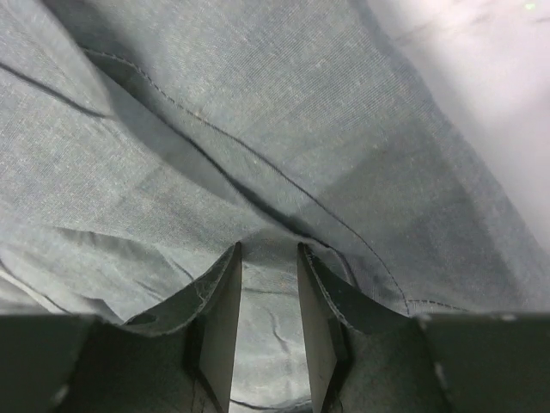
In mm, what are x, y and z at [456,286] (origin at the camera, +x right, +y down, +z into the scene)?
(70, 30, 127)

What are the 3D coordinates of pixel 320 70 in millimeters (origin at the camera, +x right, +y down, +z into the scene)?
(14, -40, 98)

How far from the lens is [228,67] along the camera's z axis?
0.360 ft

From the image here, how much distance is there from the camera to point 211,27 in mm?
104

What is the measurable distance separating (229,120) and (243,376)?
155 mm

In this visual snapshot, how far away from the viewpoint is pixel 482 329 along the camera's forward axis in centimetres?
3.3

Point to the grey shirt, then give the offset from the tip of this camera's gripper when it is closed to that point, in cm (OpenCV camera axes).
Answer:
(268, 259), offset (0.0, 0.3, 0.2)

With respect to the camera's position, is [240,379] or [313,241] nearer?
[313,241]

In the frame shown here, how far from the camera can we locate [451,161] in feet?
0.333

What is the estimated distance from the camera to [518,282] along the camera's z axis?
11.8 cm

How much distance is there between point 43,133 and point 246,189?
100 millimetres

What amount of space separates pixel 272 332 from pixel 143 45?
146mm

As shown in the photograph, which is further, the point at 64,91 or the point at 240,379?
the point at 240,379

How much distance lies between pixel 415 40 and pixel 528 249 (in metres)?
0.081

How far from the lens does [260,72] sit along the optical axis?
106 mm

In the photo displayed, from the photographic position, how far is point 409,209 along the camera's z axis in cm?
11.7

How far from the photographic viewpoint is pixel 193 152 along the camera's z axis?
14.1cm

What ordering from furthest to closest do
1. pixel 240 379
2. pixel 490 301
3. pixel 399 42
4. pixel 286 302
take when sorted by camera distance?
pixel 240 379 → pixel 286 302 → pixel 490 301 → pixel 399 42
